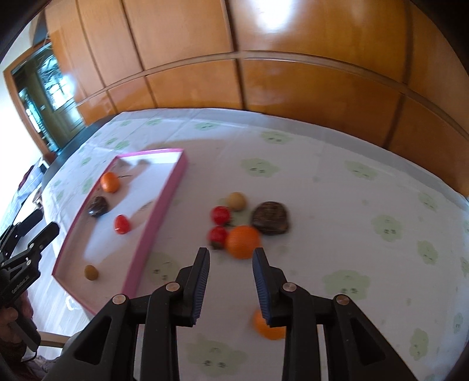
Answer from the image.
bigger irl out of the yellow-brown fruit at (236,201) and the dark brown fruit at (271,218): the dark brown fruit
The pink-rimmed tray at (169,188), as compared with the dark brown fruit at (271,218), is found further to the left in the image.
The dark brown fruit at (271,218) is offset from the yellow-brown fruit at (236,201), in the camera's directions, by 1.7 inches to the right, 0.9 inches down and 1.1 inches back.
